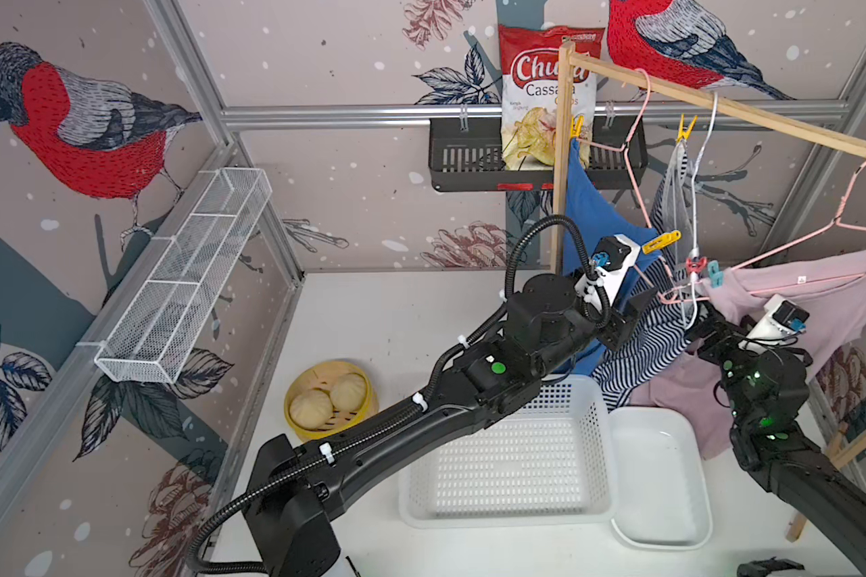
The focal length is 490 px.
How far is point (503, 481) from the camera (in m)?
0.891
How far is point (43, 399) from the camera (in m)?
0.588
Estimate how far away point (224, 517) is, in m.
0.401
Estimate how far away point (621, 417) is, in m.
0.902
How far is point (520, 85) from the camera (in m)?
0.861
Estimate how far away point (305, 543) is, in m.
0.419
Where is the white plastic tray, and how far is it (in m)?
(656, 492), 0.879 m
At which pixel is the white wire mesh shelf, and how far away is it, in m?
(149, 342), 0.708 m
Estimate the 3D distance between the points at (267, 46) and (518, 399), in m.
0.778
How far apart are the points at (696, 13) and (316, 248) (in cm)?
95.6
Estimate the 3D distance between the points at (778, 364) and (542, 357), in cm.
31.2
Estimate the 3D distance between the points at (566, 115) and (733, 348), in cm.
42.9
